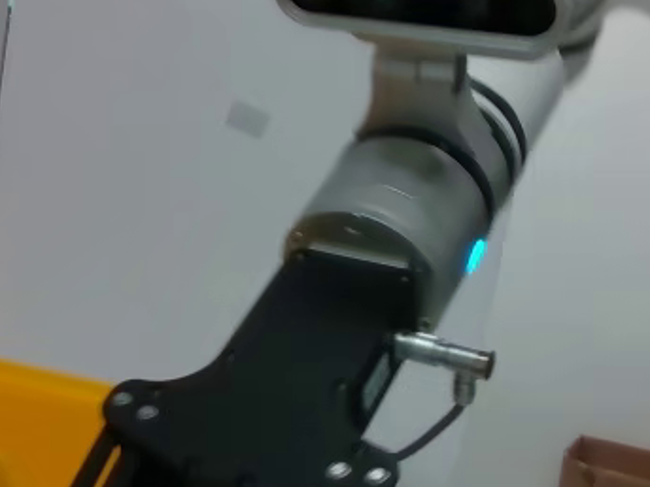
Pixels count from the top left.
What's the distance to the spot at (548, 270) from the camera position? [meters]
2.793 meters.

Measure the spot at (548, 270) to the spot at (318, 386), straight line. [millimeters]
2520 millimeters.

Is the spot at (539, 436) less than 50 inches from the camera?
No.

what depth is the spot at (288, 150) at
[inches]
34.2 inches.

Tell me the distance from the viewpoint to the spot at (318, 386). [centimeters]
32.8 centimeters.

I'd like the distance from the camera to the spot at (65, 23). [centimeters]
88.3 centimeters.

